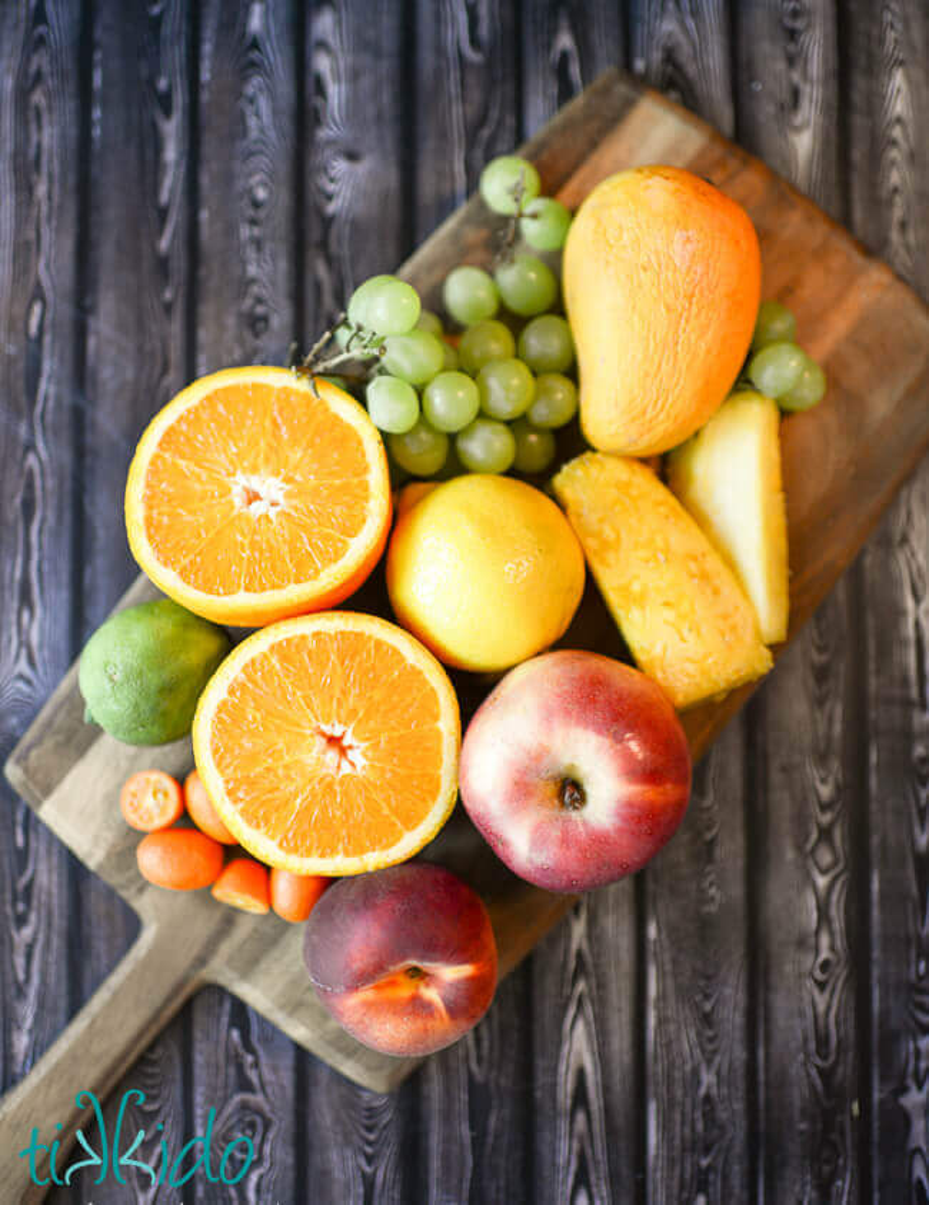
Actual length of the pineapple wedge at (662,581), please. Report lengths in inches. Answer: It measures roughly 3.4 inches.
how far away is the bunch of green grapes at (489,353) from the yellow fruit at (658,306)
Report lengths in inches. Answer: roughly 2.2 inches
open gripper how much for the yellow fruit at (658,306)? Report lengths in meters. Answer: About 0.058 meters, judging by the image.
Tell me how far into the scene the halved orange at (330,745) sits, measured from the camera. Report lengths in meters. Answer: It's roughly 0.347 meters from the lens.
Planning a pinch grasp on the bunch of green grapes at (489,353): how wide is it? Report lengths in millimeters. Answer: Somewhere near 103 millimeters.
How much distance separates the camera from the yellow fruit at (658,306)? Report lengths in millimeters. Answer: It's 347 millimeters away.
